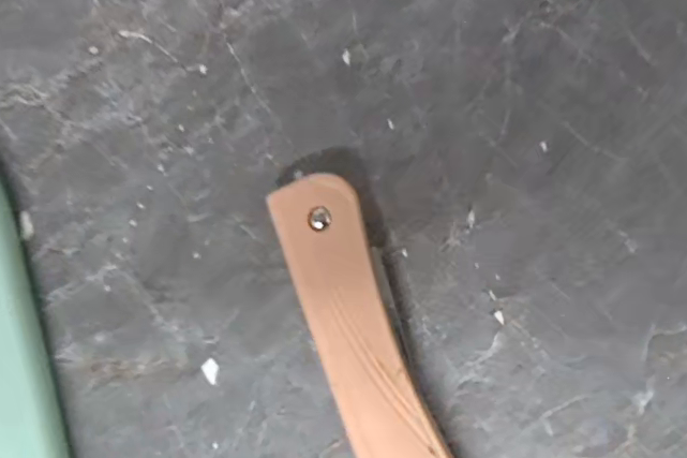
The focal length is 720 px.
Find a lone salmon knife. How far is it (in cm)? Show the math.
Pixel: (374, 378)
Edge pixels: (332, 397), (416, 367)
Span in pixels = √((416 - 332)² + (397 - 367)²) = 89 px
Real span ≈ 2.2 cm
Distance from the camera = focal length × real span / span in pixels = 720 × 2.2 / 89 = 17.8 cm
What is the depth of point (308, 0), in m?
0.19
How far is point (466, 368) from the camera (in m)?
0.18
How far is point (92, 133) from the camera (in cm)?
19.1
